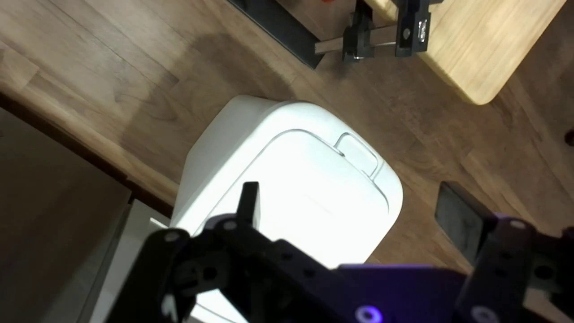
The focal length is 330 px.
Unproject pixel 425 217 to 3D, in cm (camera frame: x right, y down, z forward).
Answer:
(55.1, 22.4, 133.3)

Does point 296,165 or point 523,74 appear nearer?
point 296,165

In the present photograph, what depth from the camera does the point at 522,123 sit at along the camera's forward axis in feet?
4.381

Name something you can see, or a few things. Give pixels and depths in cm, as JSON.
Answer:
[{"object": "bin", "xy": [305, 188], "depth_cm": 50.1}, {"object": "clamp", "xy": [381, 36], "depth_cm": 34.8}]

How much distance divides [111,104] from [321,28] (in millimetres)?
677

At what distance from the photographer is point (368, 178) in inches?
21.00

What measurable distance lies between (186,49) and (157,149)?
0.318 meters

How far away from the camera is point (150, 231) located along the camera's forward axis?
828mm

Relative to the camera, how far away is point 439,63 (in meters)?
0.345

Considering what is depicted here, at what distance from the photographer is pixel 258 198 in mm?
143

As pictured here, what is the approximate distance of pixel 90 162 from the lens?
3.249ft

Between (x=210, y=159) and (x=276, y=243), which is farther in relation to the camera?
(x=210, y=159)

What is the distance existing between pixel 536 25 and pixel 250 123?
0.381m

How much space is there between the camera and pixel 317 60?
1.002 metres

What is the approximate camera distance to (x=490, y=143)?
1318mm

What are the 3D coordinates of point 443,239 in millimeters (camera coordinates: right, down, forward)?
(652, 326, 1390)

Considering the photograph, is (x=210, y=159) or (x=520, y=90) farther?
(x=520, y=90)

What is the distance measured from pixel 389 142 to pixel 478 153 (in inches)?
15.89
